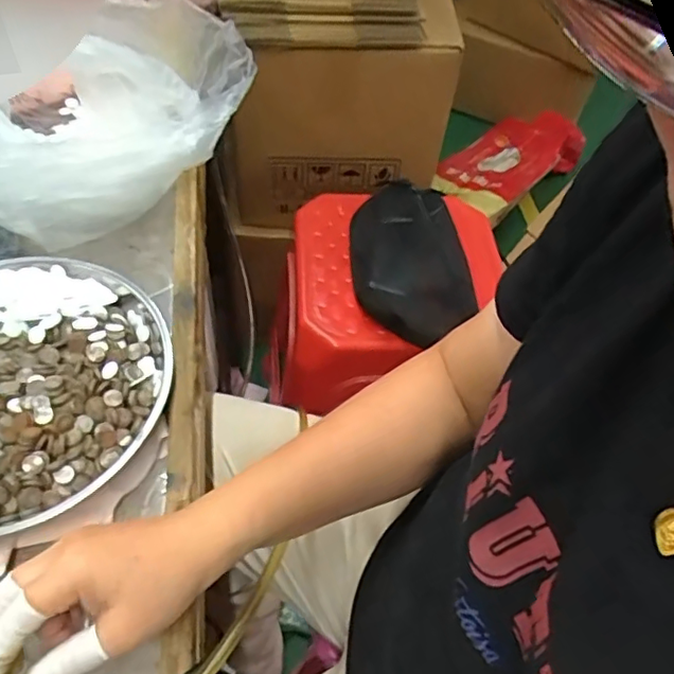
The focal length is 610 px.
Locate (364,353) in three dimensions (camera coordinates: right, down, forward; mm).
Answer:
(34, 21, 763)

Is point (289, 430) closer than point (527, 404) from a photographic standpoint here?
No

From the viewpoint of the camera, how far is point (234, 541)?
0.350 metres

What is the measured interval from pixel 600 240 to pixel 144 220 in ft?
1.375

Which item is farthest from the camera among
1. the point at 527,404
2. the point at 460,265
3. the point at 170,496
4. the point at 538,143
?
the point at 538,143

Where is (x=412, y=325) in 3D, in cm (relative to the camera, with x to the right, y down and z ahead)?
(9.1, -1.3, 73.1)

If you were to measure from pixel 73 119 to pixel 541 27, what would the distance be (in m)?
1.371

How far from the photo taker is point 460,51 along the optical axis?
2.644 feet

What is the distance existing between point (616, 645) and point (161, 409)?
1.033 feet

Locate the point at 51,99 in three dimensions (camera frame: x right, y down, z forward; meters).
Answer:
(-0.304, -0.253, 0.647)

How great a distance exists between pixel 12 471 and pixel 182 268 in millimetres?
210

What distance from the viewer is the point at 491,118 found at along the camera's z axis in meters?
1.640

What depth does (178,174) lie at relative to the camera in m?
0.575

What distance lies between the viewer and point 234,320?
3.598ft

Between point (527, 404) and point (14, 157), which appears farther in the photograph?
point (14, 157)

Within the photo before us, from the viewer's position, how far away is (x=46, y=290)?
0.482 metres

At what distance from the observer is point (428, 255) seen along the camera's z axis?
0.729 m

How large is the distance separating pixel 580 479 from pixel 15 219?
46.9 cm

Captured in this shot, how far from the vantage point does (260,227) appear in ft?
3.225

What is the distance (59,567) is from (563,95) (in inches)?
67.70

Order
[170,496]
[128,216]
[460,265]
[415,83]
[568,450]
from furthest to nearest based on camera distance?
[415,83], [460,265], [128,216], [170,496], [568,450]

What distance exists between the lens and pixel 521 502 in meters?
0.264
